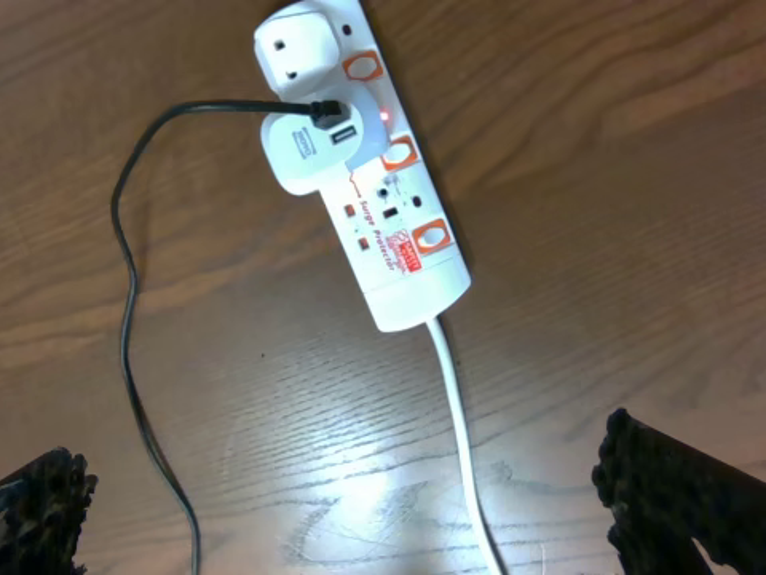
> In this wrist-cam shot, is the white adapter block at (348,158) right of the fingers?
Yep.
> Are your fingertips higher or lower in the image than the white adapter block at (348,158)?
Lower.
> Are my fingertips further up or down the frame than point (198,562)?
Up.
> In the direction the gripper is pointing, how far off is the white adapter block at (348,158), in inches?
Roughly 8.4 in.
